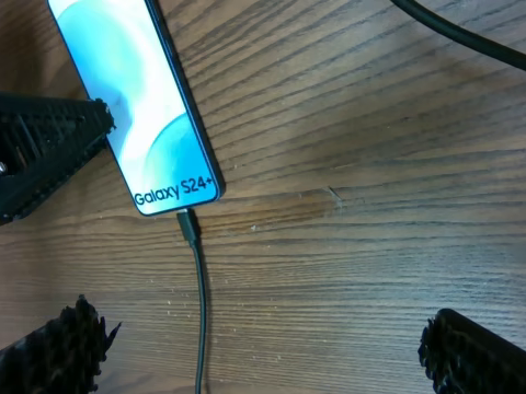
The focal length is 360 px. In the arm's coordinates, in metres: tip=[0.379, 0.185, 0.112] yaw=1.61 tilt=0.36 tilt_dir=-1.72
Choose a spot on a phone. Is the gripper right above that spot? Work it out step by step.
Phone: pixel (115, 34)
Going straight down, the gripper lands at: (350, 187)
Error right in the image: about -0.145 m
Error up in the image: about 0.081 m
Image right, in the arm's axes = (cos(yaw), sin(yaw)) = (cos(1.61), sin(1.61)) = (-0.039, 0.999)
Image up, in the arm's axes = (-sin(yaw), cos(yaw)) = (-0.999, -0.039)
Move = error right * image right + error up * image up = -0.145 * (-0.039, 0.999) + 0.081 * (-0.999, -0.039) = (-0.075, -0.148) m
Target = tip + move = (0.379, 0.185) + (-0.075, -0.148) = (0.304, 0.037) m
Length of the move = sqrt((-0.075)^2 + (-0.148)^2) = 0.166 m
Lined up (within 0.02 m)? 0.166 >= 0.02, so no
